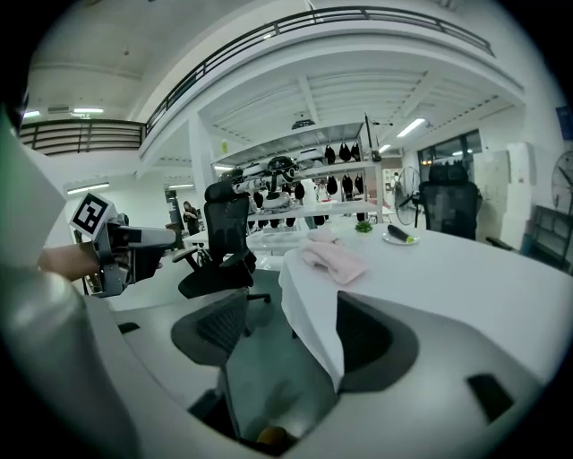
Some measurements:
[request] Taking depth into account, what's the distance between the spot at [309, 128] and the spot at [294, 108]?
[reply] About 1.59 meters
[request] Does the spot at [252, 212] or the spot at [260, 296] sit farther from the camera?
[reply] The spot at [252, 212]
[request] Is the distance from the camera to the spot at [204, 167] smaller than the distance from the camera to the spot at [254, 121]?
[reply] Yes
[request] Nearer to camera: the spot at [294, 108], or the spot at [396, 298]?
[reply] The spot at [396, 298]
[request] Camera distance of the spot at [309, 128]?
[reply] About 1.11 meters
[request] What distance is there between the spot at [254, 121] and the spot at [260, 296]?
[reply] About 3.04 meters
